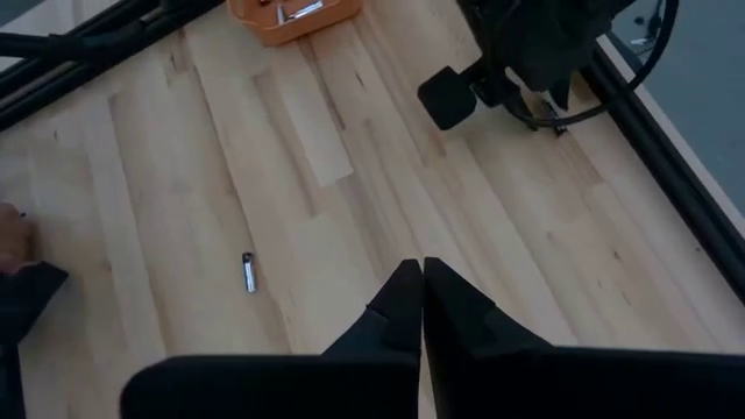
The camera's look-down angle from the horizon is 72°.
